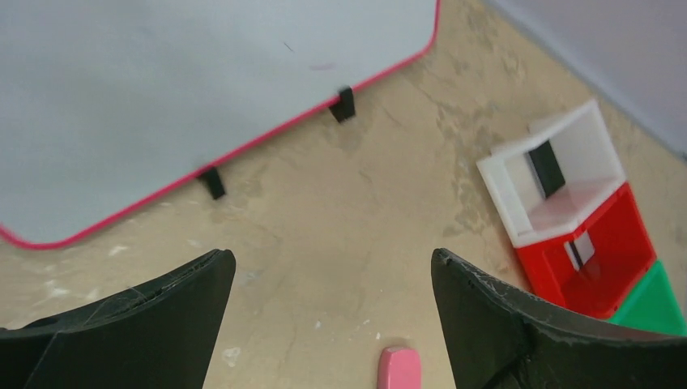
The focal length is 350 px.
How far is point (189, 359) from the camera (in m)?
0.107
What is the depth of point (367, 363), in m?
0.366
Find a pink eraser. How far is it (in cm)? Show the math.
Position in the image: (399, 373)
Endpoints: (378, 367), (420, 367)
Span in the image = 420 - 378 = 42 px
Actual span ≈ 4.5 cm
Depth = focal length * actual span / span in the image = 350 * 4.5 / 42 = 37.5 cm
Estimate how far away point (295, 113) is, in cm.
32.4
